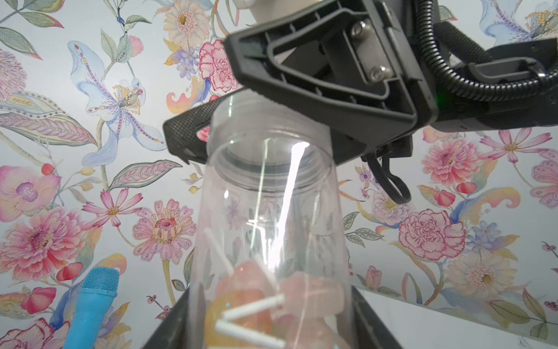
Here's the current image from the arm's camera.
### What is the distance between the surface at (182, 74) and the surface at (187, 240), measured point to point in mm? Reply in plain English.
Measured in 3D, the distance from the surface at (182, 74) to the surface at (187, 240) is 406 mm.

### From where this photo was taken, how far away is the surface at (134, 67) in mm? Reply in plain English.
The depth of the surface at (134, 67) is 559 mm.

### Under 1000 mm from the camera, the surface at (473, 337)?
yes

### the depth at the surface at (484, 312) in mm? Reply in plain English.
The surface at (484, 312) lies at roughly 647 mm from the camera.

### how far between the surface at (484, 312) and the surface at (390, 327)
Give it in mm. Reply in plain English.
Going straight from the surface at (484, 312) to the surface at (390, 327) covers 246 mm.

